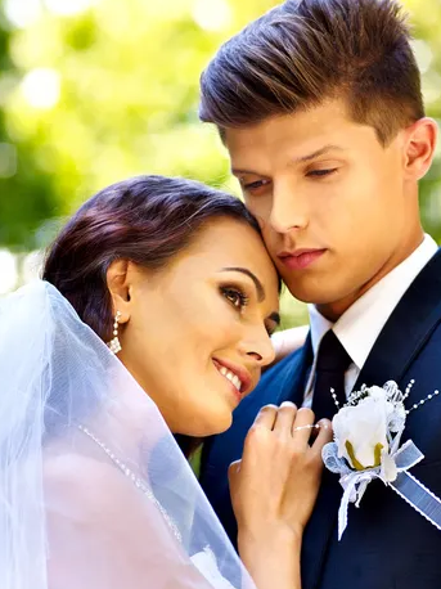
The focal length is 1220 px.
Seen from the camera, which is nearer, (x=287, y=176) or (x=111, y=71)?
(x=287, y=176)

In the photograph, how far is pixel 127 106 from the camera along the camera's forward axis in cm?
1138

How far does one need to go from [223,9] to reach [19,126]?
2166mm

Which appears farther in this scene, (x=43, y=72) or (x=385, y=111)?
(x=43, y=72)

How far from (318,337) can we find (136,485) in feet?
2.52

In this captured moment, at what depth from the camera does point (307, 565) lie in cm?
307

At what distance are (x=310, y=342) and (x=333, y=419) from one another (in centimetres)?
47

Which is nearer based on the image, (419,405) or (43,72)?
(419,405)

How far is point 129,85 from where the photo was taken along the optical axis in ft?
37.7

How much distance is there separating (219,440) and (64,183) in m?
7.75

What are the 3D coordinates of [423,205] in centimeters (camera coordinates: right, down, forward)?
(165, -72, 990)

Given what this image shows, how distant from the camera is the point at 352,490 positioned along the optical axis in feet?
9.72

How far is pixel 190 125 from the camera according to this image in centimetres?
1047

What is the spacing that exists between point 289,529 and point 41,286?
89 cm

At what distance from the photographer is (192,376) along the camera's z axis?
126 inches

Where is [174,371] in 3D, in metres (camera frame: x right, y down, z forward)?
(-0.12, 0.20, 3.19)

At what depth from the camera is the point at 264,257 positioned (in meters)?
3.33

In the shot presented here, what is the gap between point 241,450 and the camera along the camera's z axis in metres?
3.57

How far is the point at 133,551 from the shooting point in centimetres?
276

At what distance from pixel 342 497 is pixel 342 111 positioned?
989mm

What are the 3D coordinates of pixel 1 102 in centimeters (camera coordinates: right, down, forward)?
(-206, -181, 1158)
